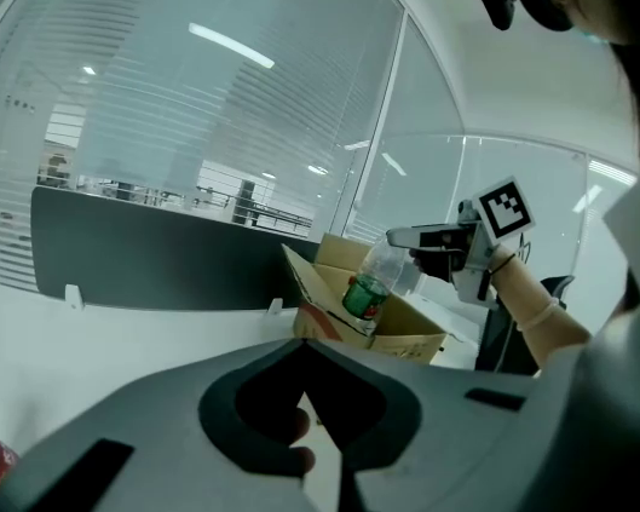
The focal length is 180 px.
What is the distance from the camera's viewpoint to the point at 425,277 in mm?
1590

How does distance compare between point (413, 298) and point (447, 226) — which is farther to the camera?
point (413, 298)

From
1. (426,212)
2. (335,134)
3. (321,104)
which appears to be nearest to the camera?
(321,104)

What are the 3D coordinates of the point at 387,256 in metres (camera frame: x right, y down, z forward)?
(0.101, 0.000, 0.265)

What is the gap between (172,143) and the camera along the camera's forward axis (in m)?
0.29

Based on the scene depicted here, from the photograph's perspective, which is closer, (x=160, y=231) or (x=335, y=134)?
(x=160, y=231)

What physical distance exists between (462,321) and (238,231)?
1.64 metres

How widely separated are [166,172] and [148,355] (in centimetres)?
39.3

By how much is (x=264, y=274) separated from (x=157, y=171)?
0.38 m

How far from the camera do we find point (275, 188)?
493 millimetres

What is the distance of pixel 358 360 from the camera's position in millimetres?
80

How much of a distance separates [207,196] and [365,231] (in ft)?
2.02

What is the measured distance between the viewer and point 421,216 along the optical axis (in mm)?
1110

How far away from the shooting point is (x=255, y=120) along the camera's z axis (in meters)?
0.38

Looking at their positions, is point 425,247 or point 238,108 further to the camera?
point 238,108

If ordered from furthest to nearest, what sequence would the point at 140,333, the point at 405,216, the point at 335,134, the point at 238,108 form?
the point at 405,216 > the point at 335,134 > the point at 238,108 > the point at 140,333

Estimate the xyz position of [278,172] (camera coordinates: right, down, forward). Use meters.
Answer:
(-0.115, -0.240, 0.481)

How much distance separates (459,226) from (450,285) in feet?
5.19

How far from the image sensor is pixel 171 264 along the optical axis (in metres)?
0.33

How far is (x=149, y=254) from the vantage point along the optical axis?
0.29m

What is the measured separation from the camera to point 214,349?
335 millimetres

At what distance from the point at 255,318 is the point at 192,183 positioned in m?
0.40

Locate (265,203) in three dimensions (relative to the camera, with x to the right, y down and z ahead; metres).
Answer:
(-0.155, -0.150, 0.494)
